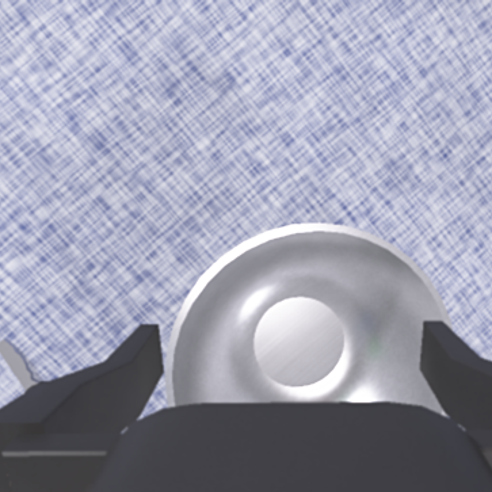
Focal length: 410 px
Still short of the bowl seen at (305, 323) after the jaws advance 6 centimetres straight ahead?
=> yes
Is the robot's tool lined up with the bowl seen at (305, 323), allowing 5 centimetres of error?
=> yes
